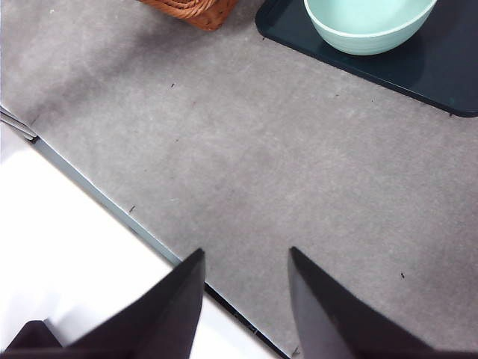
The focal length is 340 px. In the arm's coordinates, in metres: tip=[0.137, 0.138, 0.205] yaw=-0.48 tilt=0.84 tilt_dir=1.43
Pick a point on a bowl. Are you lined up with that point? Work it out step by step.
Bowl: pixel (370, 27)
Spot straight below the gripper: (319, 297)
Gap right in the image ~ 0.074 m
Gap up in the image ~ 0.265 m
Image right, in the arm's axes = (cos(yaw), sin(yaw)) = (cos(-0.48), sin(-0.48)) = (0.887, -0.462)
Image up, in the arm's axes = (-sin(yaw), cos(yaw)) = (0.462, 0.887)
Move = gap right * image right + gap up * image up = 0.074 * (0.887, -0.462) + 0.265 * (0.462, 0.887) = (0.188, 0.201) m
New position = tip + move = (0.137, 0.138) + (0.188, 0.201) = (0.325, 0.339) m
Distance to move = sqrt(0.188**2 + 0.201**2) = 0.275 m
Lined up (within 0.02 m)? 0.275 >= 0.02, so no
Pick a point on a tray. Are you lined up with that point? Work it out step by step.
Tray: pixel (447, 75)
Spot straight below the gripper: (319, 297)
Gap right in the image ~ 0.133 m
Gap up in the image ~ 0.193 m
Image right, in the arm's axes = (cos(yaw), sin(yaw)) = (cos(-0.48), sin(-0.48)) = (0.887, -0.462)
Image up, in the arm's axes = (-sin(yaw), cos(yaw)) = (0.462, 0.887)
Move = gap right * image right + gap up * image up = 0.133 * (0.887, -0.462) + 0.193 * (0.462, 0.887) = (0.207, 0.110) m
New position = tip + move = (0.137, 0.138) + (0.207, 0.110) = (0.344, 0.248) m
Distance to move = sqrt(0.207**2 + 0.110**2) = 0.234 m
Lined up (within 0.02 m)? 0.234 >= 0.02, so no
